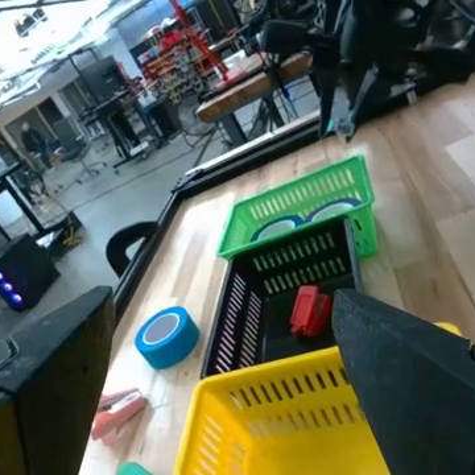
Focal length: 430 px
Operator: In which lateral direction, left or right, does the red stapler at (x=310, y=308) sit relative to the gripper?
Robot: Right.
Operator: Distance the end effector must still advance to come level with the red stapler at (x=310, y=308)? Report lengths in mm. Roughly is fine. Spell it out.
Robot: Two hundred five millimetres.
